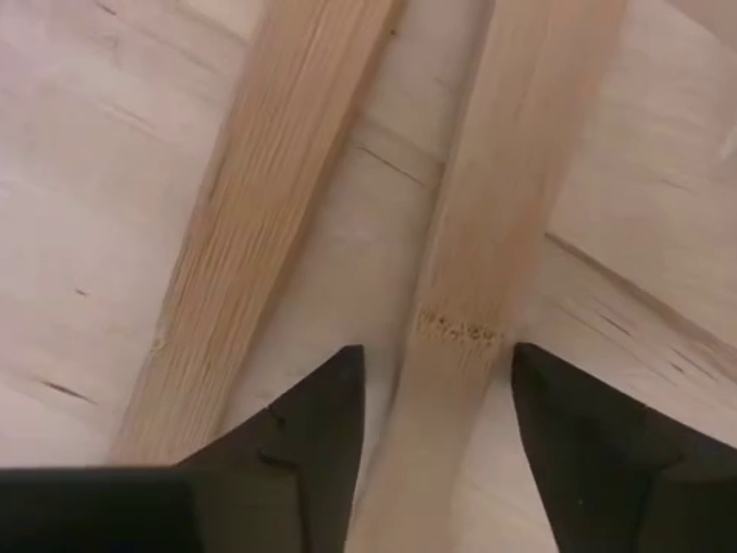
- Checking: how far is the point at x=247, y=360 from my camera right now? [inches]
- Roughly 3.5 in.
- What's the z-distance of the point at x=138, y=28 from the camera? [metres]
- Roughly 0.079 m.
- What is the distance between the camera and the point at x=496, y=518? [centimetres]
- Roughly 10.2 cm.
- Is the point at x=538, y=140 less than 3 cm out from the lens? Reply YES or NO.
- NO.
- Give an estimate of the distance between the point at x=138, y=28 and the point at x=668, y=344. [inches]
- Roughly 4.2 in.
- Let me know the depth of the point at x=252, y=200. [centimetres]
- Roughly 8.5 cm.
